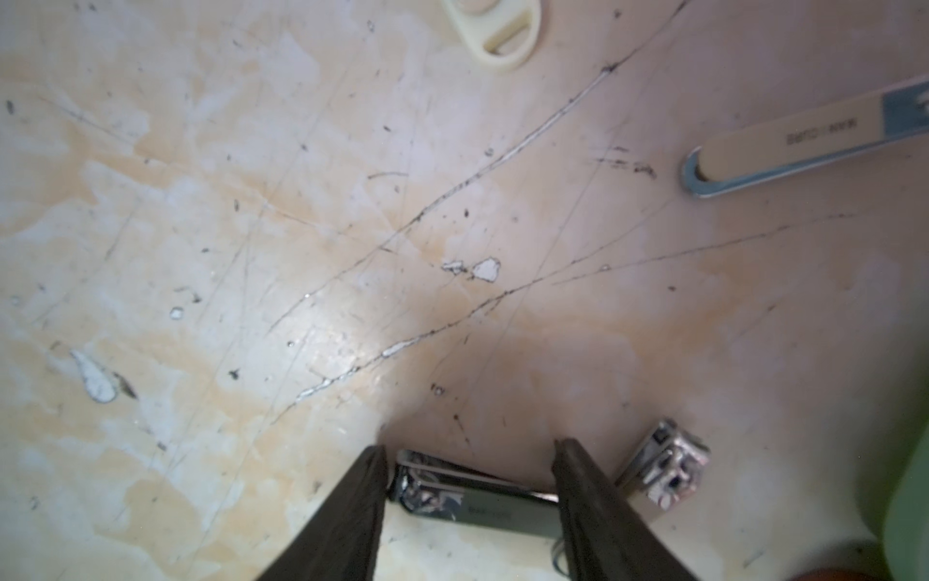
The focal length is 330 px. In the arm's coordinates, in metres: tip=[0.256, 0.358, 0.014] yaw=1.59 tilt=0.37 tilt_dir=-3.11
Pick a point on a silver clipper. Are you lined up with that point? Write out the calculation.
Silver clipper: at (472, 495)
Where the gripper would land: (466, 473)
Error right in the image: about 0.002 m
Error up in the image: about -0.005 m
Image right, in the arm's axes = (cos(yaw), sin(yaw)) = (cos(1.59), sin(1.59)) = (-0.019, 1.000)
Image up, in the arm's axes = (-sin(yaw), cos(yaw)) = (-1.000, -0.019)
Move = error right * image right + error up * image up = 0.002 * (-0.019, 1.000) + (-0.005) * (-1.000, -0.019) = (0.005, 0.002) m
Target = tip + move = (0.256, 0.358) + (0.005, 0.002) = (0.261, 0.360) m
Distance to move = sqrt(0.005^2 + 0.002^2) = 0.005 m
Lined up (within 0.02 m)? 0.005 < 0.02, so yes
